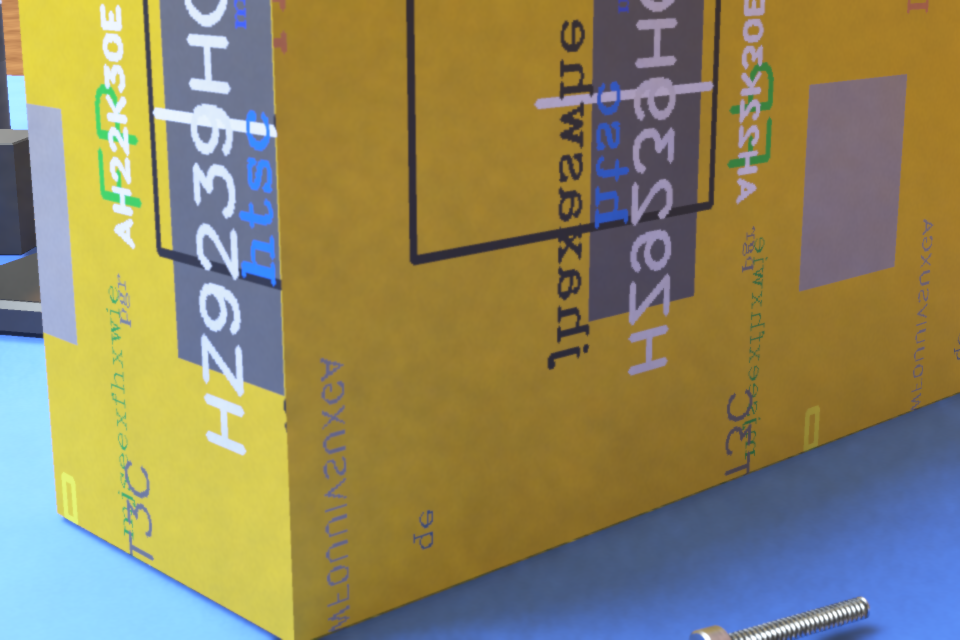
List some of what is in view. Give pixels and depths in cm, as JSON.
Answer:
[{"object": "bolt", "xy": [794, 623], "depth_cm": 18.6}]

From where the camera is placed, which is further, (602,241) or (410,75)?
(602,241)

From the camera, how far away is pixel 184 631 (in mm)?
193

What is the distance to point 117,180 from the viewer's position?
200 mm

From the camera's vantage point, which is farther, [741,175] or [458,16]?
[741,175]

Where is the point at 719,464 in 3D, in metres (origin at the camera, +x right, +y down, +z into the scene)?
(0.038, 0.023, 0.242)

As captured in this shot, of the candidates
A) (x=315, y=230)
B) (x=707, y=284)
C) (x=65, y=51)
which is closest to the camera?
(x=315, y=230)

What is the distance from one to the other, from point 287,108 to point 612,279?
0.063 meters

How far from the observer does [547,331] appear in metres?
0.208

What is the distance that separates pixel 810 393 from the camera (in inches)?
10.08

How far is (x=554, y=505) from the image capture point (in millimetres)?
216

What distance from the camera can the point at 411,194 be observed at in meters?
0.187

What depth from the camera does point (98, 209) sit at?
0.673 feet

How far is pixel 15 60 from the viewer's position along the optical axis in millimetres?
4214

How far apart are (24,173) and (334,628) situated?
26.9 centimetres

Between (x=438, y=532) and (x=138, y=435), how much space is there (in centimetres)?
4.4

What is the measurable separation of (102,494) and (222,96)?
0.070m

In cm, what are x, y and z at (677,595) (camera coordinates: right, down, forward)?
(2.7, 3.7, 20.3)
